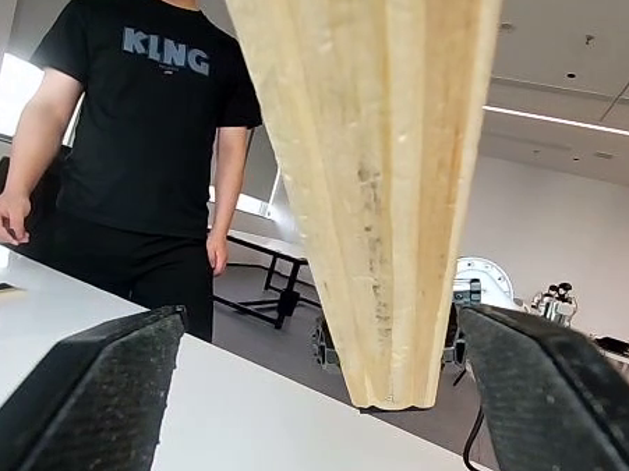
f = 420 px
The depth of the leg at [366, 135] is 8.7 centimeters.
Relative to the camera, the point at [204, 39] sits at a depth of 112.2 centimeters.
The depth gap between the point at [499, 464] and the farther point at [11, 286] is 72.7 centimeters.
